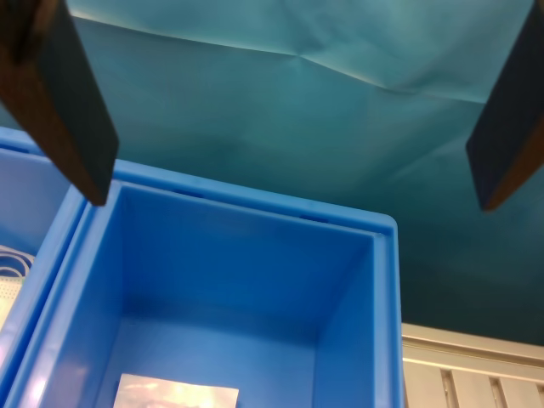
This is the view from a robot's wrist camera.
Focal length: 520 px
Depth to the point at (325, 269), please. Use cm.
about 30.4cm
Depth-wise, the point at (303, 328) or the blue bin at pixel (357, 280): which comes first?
the blue bin at pixel (357, 280)
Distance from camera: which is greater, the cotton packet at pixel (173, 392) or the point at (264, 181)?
the point at (264, 181)
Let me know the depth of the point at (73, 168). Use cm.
about 10.1cm
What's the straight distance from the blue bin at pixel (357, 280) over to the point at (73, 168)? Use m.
about 0.211m
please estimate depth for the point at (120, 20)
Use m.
about 0.370m
